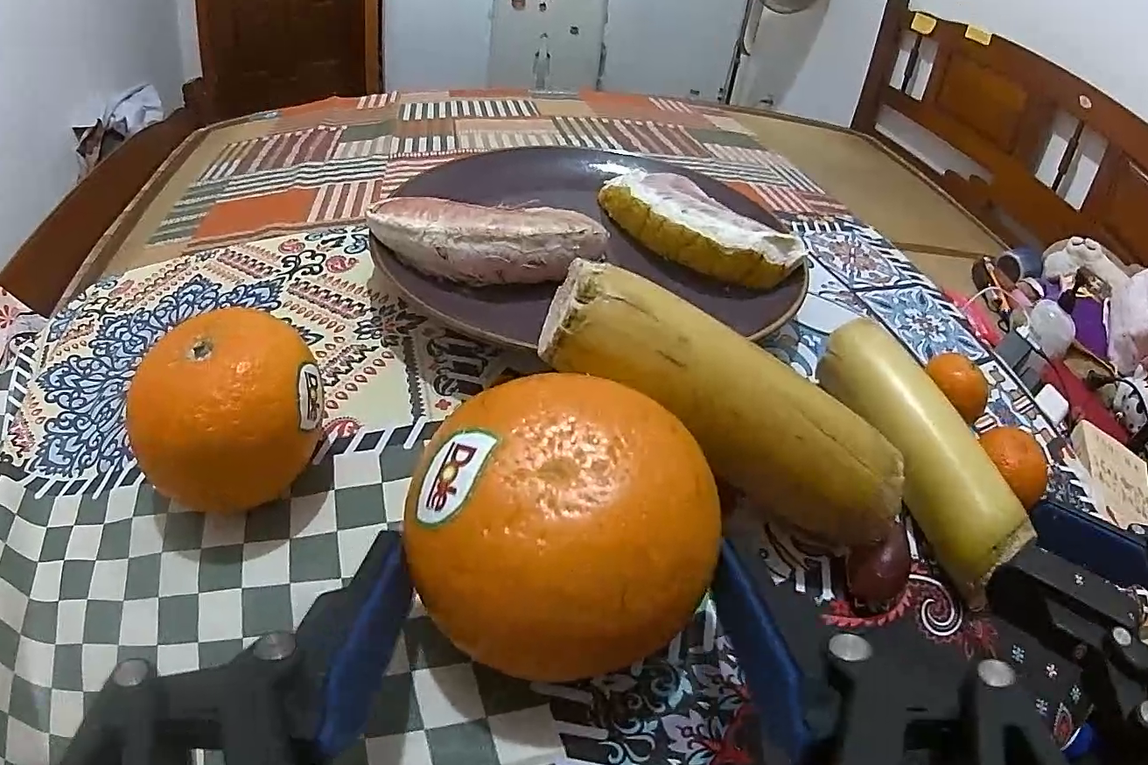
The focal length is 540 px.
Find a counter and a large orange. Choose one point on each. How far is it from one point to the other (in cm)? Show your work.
Counter: pixel (475, 756), depth ≈ 10.2 cm
Large orange: pixel (563, 529), depth ≈ 8.9 cm
Difference across the image ≈ 6.2 cm
Depth difference = 10.2 - 8.9 = 1.3 cm
Total distance = √(difference across the image² + depth difference²) = √(6.2² + 1.3²) = 6.3 cm
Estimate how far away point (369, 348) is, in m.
0.20
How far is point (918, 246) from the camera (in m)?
0.81
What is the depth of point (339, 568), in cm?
13.3
